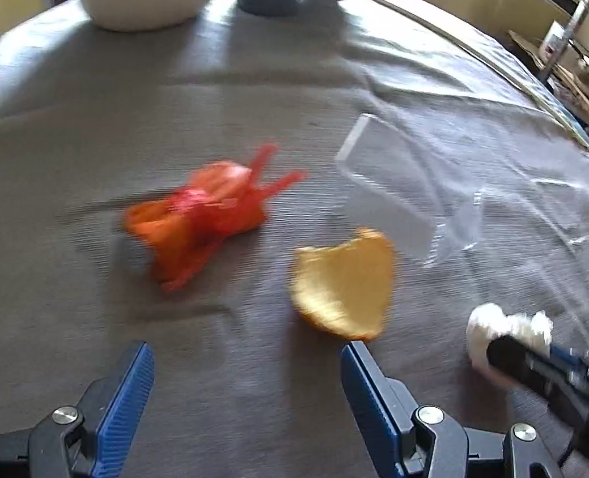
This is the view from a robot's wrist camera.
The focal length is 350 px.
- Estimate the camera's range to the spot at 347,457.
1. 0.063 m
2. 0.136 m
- 2. 0.136 m
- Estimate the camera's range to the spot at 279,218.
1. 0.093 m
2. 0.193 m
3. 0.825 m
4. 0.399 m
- 2. 0.193 m
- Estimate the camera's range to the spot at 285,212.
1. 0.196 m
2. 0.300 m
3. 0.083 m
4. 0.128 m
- 1. 0.196 m
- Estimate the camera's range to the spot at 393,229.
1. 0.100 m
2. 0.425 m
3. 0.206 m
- 3. 0.206 m
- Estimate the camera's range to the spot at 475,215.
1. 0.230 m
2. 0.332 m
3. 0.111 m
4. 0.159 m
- 1. 0.230 m
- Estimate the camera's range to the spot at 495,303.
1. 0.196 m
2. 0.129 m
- 1. 0.196 m
